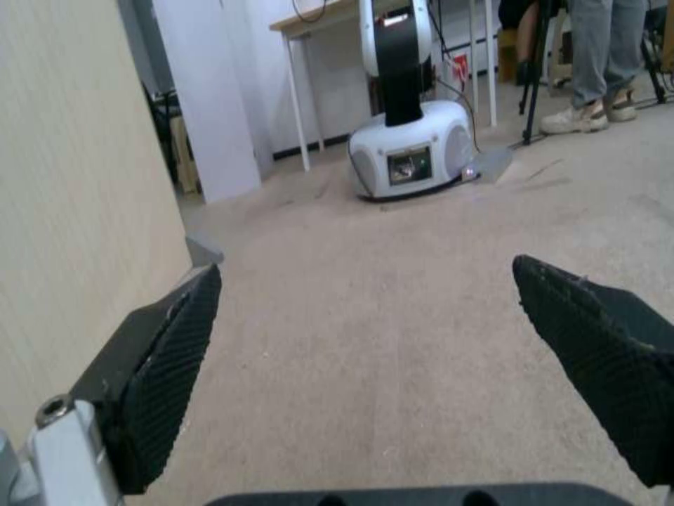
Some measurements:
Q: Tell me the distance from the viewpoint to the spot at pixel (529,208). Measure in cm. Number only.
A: 109.4
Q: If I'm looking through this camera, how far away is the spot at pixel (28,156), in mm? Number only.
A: 909
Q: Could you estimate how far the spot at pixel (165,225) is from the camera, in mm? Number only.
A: 1403
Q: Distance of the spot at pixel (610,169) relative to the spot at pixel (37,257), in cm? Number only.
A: 177.4
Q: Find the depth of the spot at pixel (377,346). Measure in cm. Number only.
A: 76.3
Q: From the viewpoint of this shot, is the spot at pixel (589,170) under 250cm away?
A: yes
